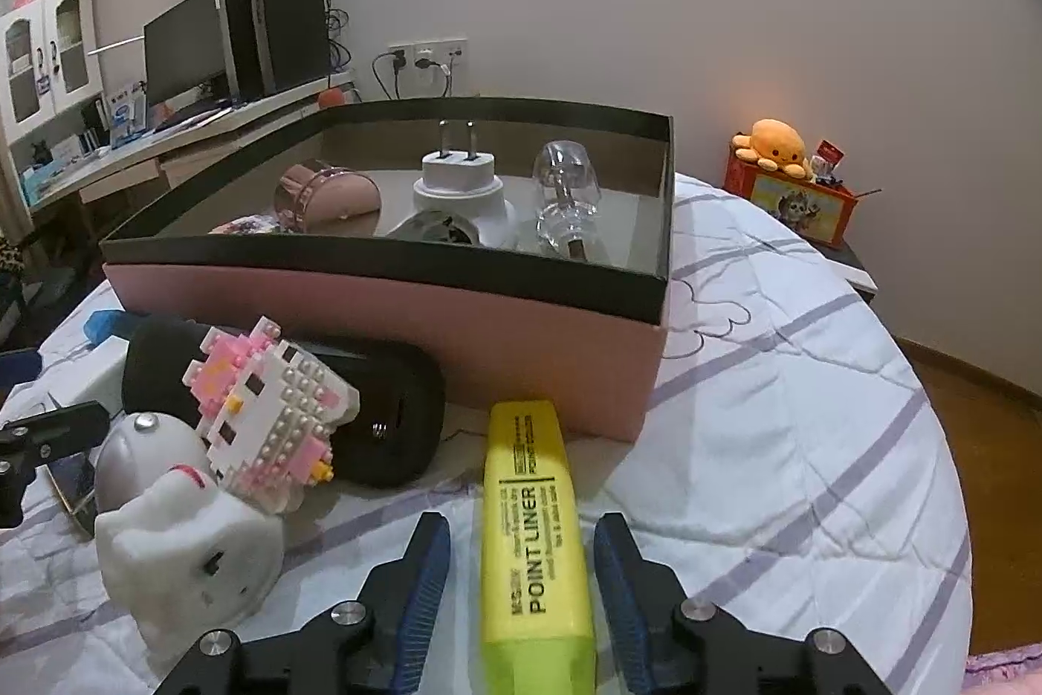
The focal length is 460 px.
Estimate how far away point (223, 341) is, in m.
0.111
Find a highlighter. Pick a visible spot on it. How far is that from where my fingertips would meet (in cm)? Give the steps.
Where the fingertips would meet: at (522, 539), depth: about 12.9 cm
Highlighter: at (537, 622), depth: about 8.8 cm
Ahead = object depth - fingertip depth = 8.8 - 12.9 = -4.1 cm
Right of the fingertips: about 0.3 cm
Down from the fingertips: about 0.7 cm
Total distance = sqrt(ahead^2 + right^2 + down^2) = sqrt((-4.1)^2 + 0.3^2 + 0.7^2) = 4.2 cm
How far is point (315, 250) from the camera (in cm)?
12.4
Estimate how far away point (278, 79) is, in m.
0.803
